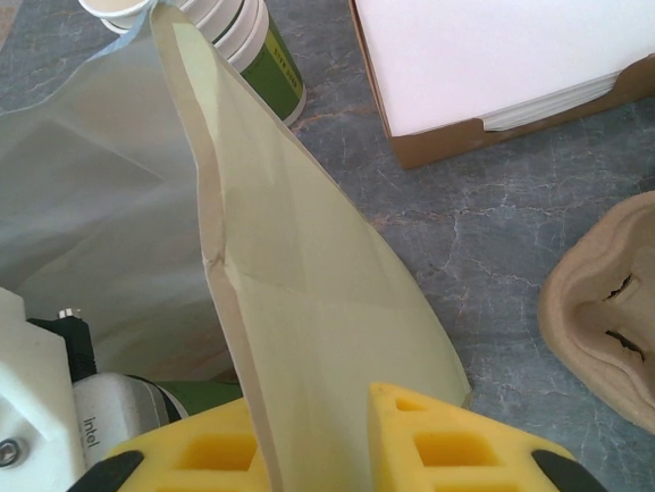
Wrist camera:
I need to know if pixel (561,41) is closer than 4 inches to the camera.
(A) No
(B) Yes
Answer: (A)
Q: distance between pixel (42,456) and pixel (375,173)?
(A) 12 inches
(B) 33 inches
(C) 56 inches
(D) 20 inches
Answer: (A)
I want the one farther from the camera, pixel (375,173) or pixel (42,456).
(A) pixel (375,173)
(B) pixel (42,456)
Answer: (A)
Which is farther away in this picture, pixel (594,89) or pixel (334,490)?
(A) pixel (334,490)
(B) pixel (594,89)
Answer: (B)
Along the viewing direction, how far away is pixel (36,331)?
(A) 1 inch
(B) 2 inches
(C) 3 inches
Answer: (C)
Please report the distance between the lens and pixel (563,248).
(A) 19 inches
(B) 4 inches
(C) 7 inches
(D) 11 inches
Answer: (D)
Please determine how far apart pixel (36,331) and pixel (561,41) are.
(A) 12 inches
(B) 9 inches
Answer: (A)
